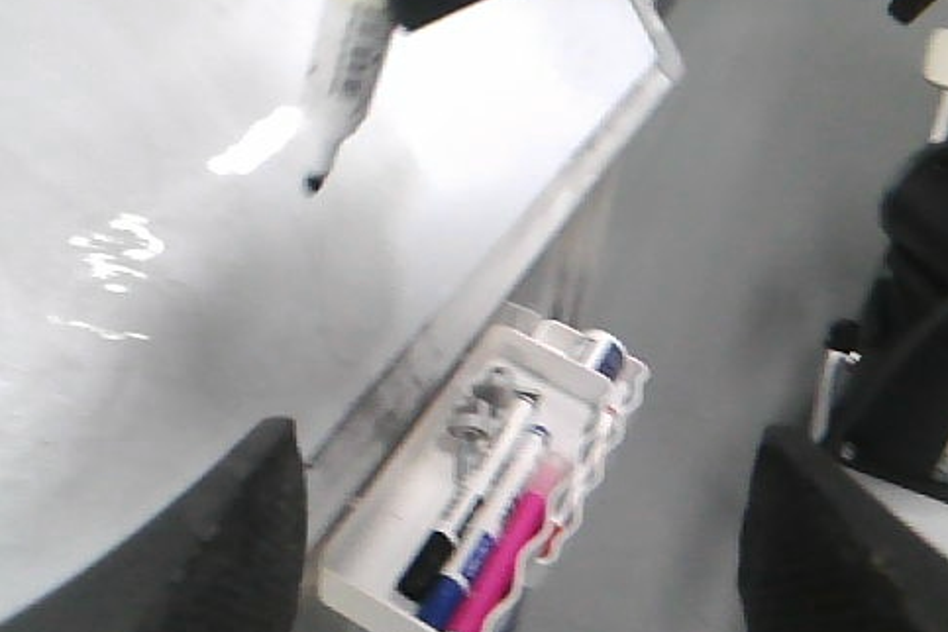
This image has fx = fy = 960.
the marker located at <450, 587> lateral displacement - Left 3.6cm.
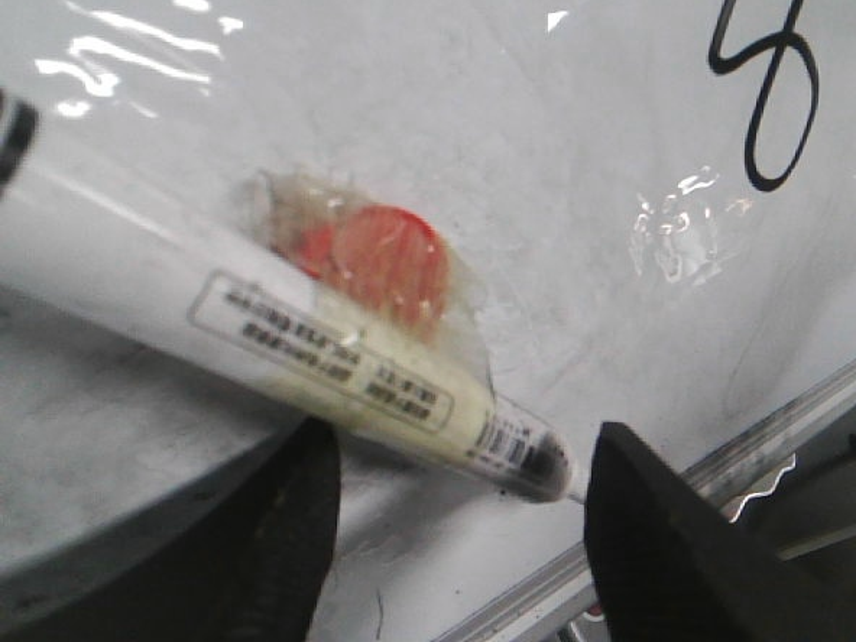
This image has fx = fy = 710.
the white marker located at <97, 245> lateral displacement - Left 3.5cm.
